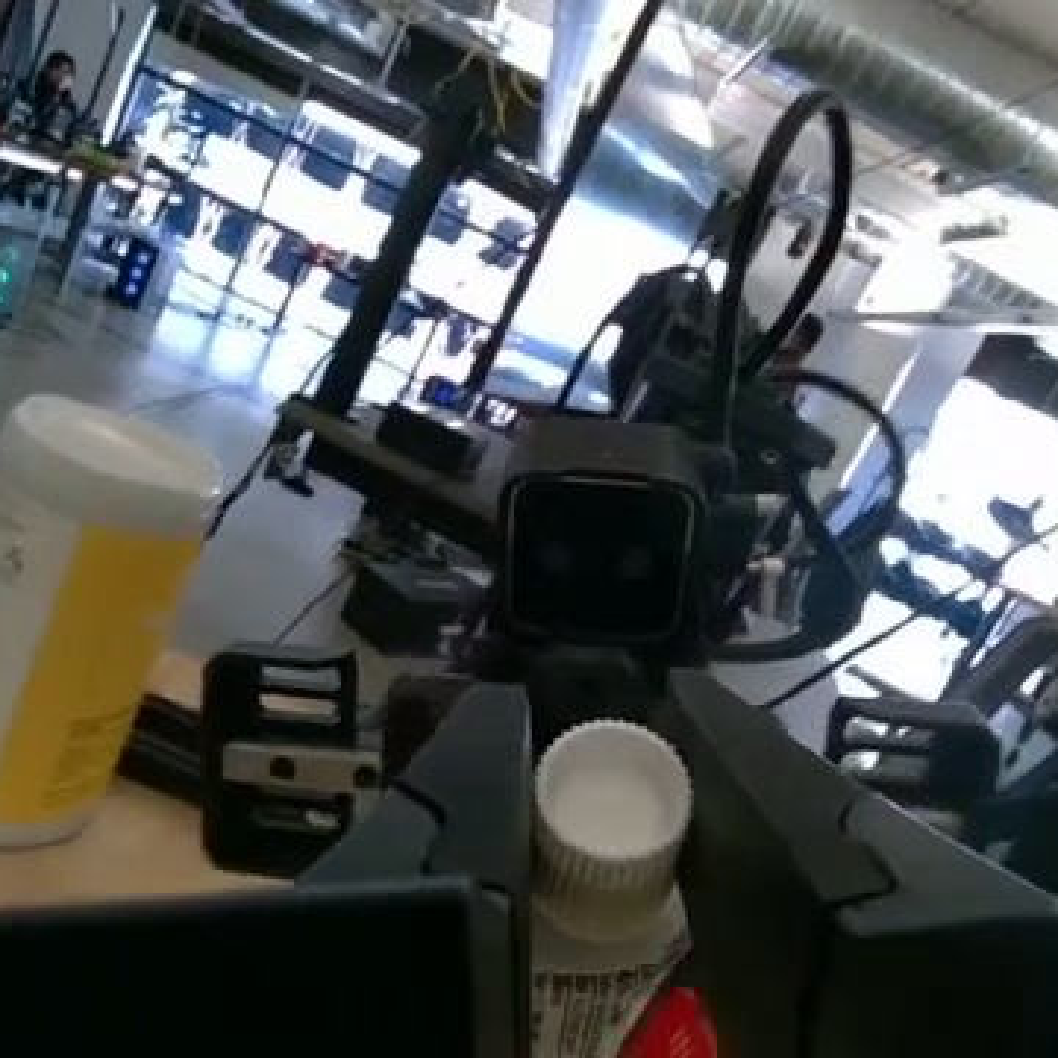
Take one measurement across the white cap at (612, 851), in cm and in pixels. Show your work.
True span ~ 2.0 cm
Edge pixels: (612, 724), (612, 938)
Span in pixels = 938 - 724 = 214 px
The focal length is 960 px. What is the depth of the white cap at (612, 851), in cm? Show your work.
Distance from the camera = focal length * true span / span in pixels = 960 * 2.0 / 214 = 9.0 cm
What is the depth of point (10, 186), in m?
4.496
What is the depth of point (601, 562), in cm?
23.1
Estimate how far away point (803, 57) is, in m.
3.907
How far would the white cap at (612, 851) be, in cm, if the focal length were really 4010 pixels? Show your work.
Distance from the camera = focal length * true span / span in pixels = 4010 * 2.0 / 214 = 37.5 cm
